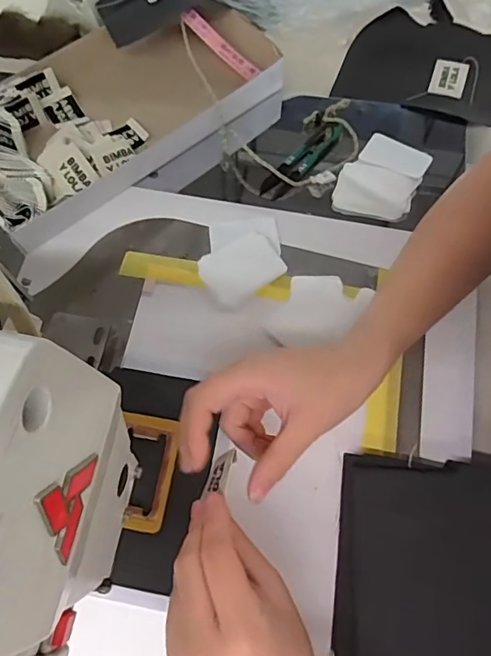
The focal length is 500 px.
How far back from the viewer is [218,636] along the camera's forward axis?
23.5cm

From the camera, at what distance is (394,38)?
57.6 cm

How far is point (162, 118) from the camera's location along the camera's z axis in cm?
49.9

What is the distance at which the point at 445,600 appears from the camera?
0.344 m

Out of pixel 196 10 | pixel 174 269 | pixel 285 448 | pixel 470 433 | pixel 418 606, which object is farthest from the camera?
pixel 196 10

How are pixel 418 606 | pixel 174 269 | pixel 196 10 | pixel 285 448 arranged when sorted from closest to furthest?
pixel 285 448, pixel 418 606, pixel 174 269, pixel 196 10

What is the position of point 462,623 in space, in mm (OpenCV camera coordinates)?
(143, 196, 338)

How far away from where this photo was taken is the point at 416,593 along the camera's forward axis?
34.5cm

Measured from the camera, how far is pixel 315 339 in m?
0.414

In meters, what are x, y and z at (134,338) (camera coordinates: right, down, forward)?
(-0.092, 0.009, 0.413)

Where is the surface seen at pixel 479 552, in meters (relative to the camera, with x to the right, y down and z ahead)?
(0.163, 0.157, 0.357)

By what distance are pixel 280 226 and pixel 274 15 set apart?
0.229 metres

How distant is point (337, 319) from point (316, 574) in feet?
0.627

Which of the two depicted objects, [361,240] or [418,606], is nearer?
[418,606]

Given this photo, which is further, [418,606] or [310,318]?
[310,318]

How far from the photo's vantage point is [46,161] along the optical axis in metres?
0.457

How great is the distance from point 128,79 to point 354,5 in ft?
0.802

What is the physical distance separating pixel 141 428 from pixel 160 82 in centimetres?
34.8

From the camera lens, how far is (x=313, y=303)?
1.392 feet

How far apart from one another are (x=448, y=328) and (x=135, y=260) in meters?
0.273

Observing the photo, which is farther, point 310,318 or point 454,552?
point 310,318

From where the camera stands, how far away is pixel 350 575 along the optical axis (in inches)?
13.76
